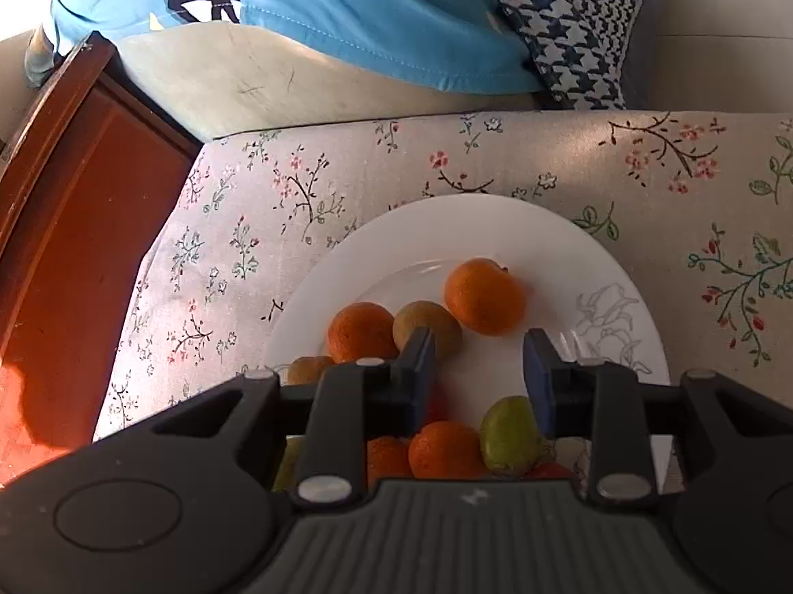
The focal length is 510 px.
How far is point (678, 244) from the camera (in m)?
0.20
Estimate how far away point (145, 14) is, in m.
0.27
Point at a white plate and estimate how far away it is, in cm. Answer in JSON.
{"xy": [398, 258], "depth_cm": 24.7}
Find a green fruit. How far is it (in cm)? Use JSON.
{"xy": [512, 443], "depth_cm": 16.6}
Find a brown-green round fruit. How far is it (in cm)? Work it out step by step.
Pixel: (421, 314)
Edge pixels: (393, 320), (462, 337)
Span in the image = sqrt((462 - 393)^2 + (337 - 320)^2) = 71 px
Actual span ≈ 2.9 cm
Depth = focal length * actual span / span in the image = 510 * 2.9 / 71 = 20.8 cm
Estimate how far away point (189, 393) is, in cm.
29.8
